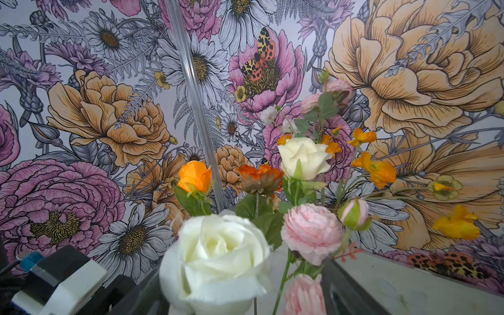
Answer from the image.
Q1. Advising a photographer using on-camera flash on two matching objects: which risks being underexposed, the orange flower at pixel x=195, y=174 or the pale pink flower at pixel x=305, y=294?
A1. the orange flower

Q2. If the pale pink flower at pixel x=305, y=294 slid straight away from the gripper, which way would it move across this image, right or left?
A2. right

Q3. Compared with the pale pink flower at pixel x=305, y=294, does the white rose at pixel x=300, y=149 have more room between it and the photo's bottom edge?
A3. yes

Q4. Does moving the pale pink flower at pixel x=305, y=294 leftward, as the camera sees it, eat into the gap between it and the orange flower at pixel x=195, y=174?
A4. yes

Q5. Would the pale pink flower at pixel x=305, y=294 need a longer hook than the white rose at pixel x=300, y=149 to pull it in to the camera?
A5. no

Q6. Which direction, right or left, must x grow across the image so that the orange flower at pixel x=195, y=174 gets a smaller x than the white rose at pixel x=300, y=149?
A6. right

